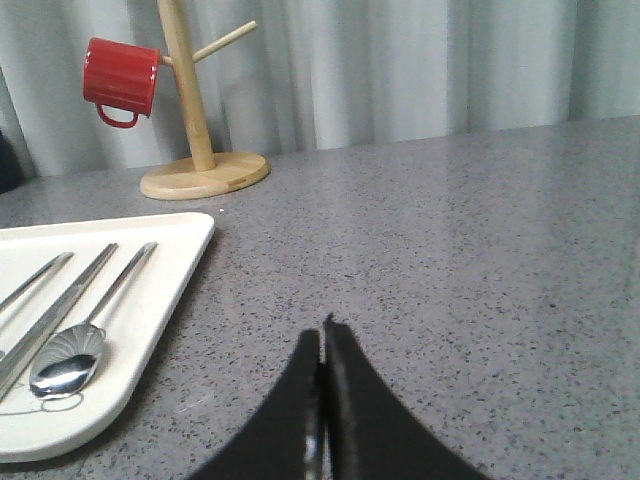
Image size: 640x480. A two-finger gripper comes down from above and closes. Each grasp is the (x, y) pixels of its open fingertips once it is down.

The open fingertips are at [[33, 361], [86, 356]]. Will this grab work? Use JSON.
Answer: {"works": false, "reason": "finger_hits_object"}

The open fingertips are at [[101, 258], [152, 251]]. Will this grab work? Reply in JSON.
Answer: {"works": false, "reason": "off_balance"}

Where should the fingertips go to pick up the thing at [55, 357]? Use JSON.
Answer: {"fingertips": [[86, 309], [128, 303]]}

